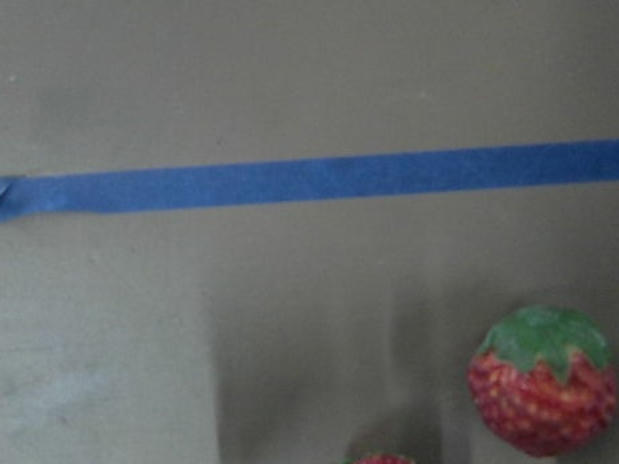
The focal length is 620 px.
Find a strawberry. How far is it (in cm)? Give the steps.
Location: (542, 374)
Edge pixels: (511, 315), (578, 447)
Size in pixels = sqrt((578 - 511)^2 + (447 - 315)^2) = 148 px
True size: about 3.2 cm
Depth = focal length * true size / size in pixels = 620 * 3.2 / 148 = 13.4 cm
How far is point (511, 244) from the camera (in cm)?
15.3
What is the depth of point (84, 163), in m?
0.150
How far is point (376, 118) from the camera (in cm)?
14.8
